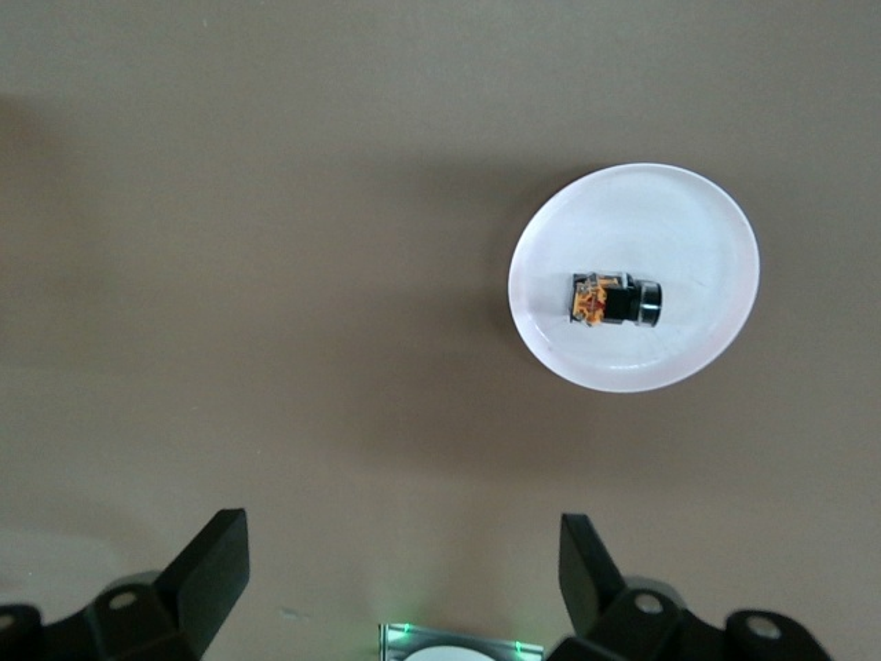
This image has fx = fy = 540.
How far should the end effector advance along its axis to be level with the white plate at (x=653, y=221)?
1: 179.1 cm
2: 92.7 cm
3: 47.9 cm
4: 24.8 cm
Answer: 4
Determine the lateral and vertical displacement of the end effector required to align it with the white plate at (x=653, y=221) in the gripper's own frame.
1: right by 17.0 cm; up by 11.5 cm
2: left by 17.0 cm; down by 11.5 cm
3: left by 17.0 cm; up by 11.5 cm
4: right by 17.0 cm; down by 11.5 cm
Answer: 1
